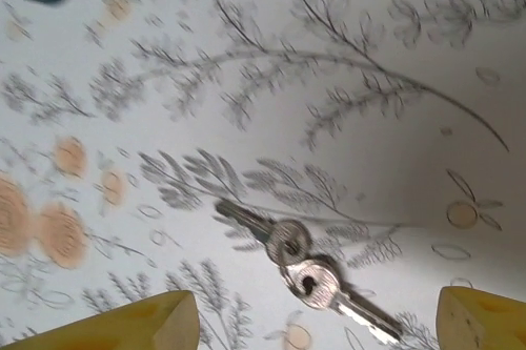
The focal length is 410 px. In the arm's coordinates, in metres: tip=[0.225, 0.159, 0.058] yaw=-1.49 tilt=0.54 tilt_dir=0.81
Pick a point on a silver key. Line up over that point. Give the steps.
Silver key: at (315, 278)
Spot straight below the gripper: (367, 252)
Offset right in the image ≈ -0.019 m
Offset up in the image ≈ -0.012 m
Image right, in the arm's axes = (cos(yaw), sin(yaw)) = (cos(-1.49), sin(-1.49)) = (0.081, -0.997)
Image up, in the arm's axes = (-sin(yaw), cos(yaw)) = (0.997, 0.081)
Move = offset right × image right + offset up × image up = -0.019 × (0.081, -0.997) + (-0.012) × (0.997, 0.081) = (-0.014, 0.018) m
Target = tip + move = (0.225, 0.159) + (-0.014, 0.018) = (0.211, 0.177) m
Length of the move = √((-0.014)² + 0.018²) = 0.023 m
Lined up to begin with (within 0.02 m)? 0.023 ≥ 0.02, so no
